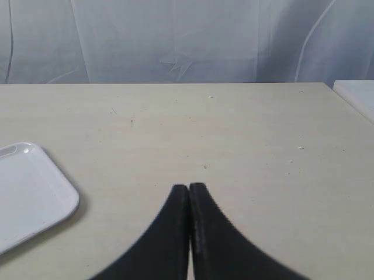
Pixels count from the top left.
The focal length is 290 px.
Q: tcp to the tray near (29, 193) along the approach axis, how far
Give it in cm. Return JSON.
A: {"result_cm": 22.1}
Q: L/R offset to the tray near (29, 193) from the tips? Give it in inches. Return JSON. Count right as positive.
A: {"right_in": -7.8}
